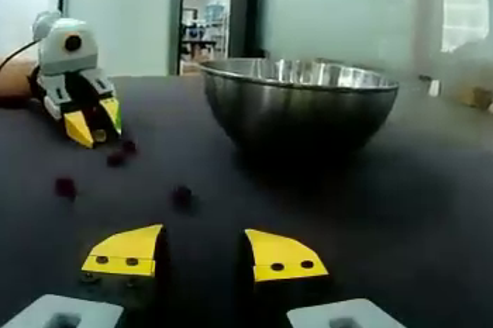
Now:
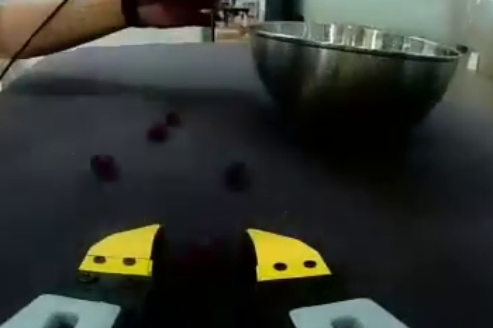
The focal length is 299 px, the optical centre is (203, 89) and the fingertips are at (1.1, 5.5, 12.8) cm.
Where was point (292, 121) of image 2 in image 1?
[241, 148]
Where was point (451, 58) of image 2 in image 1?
[391, 88]
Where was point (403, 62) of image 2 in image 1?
[342, 96]
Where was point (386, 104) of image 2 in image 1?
[326, 132]
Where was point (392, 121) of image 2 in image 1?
[333, 147]
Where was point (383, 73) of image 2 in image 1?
[323, 106]
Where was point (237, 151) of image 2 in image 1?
[188, 175]
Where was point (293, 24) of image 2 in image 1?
[243, 61]
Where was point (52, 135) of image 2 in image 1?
[21, 158]
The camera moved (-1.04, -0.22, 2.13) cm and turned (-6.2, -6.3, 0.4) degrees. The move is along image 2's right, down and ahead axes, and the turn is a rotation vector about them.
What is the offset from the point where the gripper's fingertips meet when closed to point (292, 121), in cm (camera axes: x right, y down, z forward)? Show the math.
Same point in image 1: (241, 148)
Lens distortion: too large to triangulate
Depth ≈ 27.6 cm
Right of the camera ≈ 8.5 cm
Down from the camera ≈ 3.1 cm
From the fingertips = (right, down, depth) - fingertips = (8.5, 3.1, 27.6) - (1.1, 5.5, 12.8) = (7.4, -2.4, 14.8) cm
If I closed now, would that point be between the fingertips? no
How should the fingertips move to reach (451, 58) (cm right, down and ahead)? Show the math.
Same point in image 1: (391, 88)
Lens distortion: too large to triangulate
Depth ≈ 15.6 cm
Right of the camera ≈ 17.5 cm
Down from the camera ≈ -2.2 cm
From the fingertips = (right, down, depth) - fingertips = (17.5, -2.2, 15.6) - (1.1, 5.5, 12.8) = (16.4, -7.7, 2.8) cm
If I closed now, would that point be between the fingertips? no
